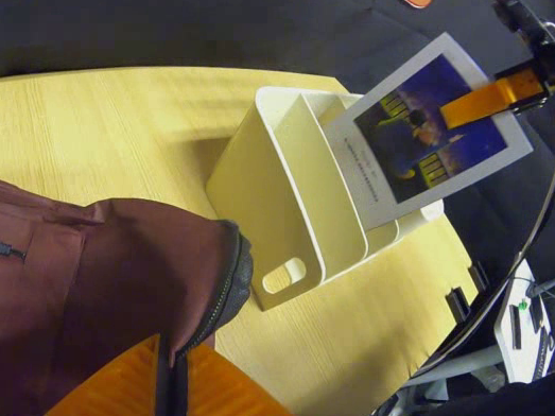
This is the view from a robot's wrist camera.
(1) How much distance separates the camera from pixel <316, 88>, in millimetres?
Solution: ~905mm
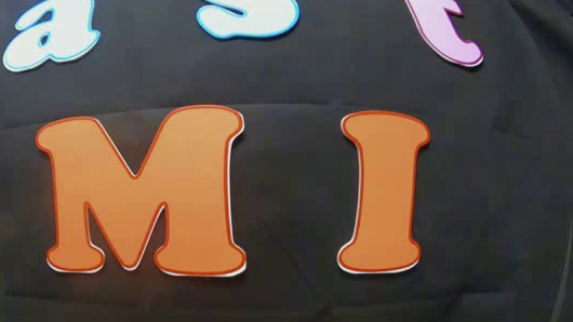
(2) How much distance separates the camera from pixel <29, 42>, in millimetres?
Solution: ~576mm
